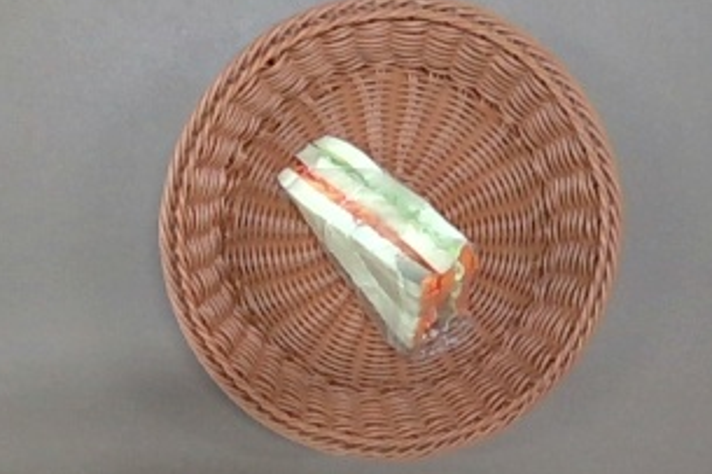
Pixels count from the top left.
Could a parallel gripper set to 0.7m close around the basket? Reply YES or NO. YES
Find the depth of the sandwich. 0.528m
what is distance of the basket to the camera 0.613m
